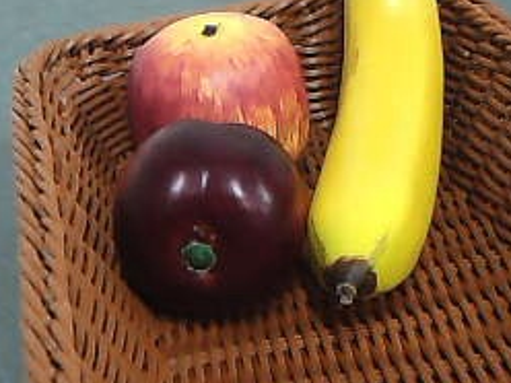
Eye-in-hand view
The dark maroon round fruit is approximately 2.4 inches in width.
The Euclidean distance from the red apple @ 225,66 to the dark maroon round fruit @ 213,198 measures 2.8 inches.
